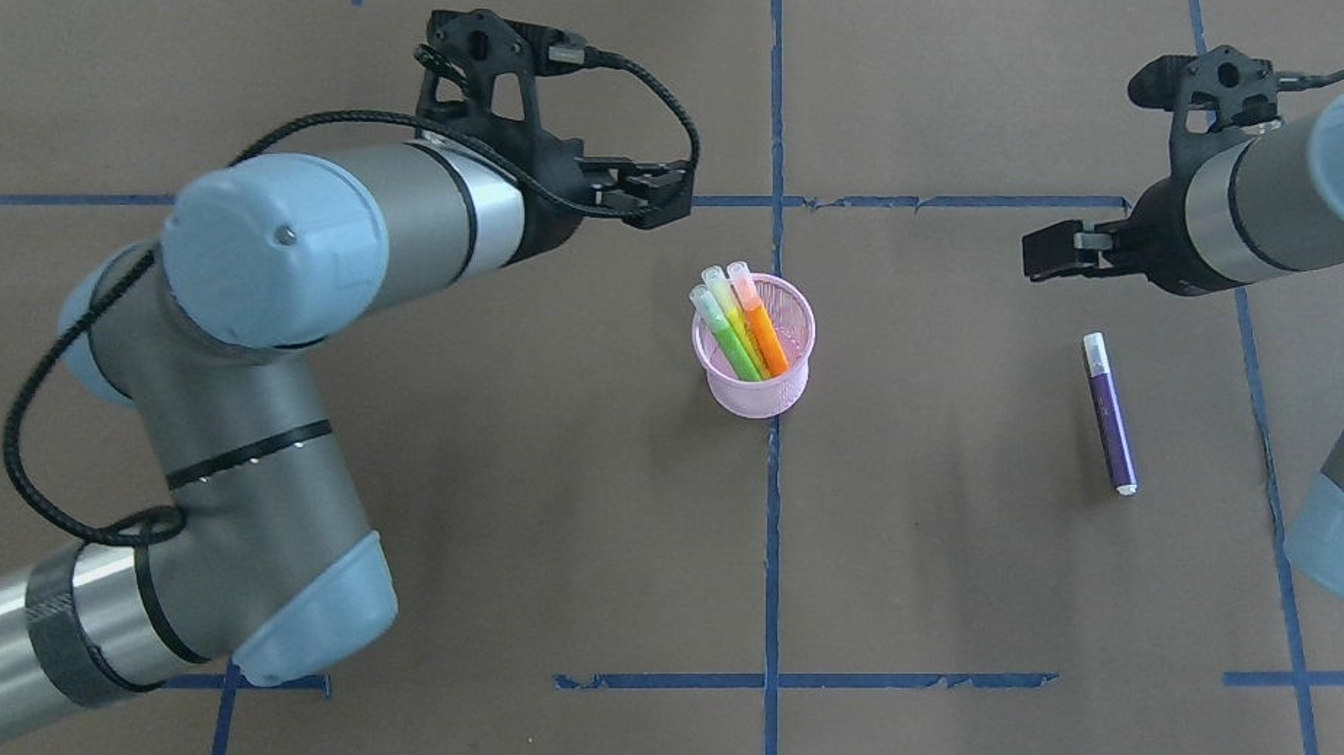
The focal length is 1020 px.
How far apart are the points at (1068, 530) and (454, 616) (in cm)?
47.7
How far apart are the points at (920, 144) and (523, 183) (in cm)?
47.4
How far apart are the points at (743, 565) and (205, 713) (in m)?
0.404
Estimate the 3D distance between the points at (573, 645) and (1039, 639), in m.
0.352
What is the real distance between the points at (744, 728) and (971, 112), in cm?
56.1
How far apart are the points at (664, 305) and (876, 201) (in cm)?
20.9
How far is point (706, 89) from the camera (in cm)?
93.8
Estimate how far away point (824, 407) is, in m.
0.829
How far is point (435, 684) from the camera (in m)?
0.752
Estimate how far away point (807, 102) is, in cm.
93.5
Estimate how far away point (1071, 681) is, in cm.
75.9
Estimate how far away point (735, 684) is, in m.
0.758
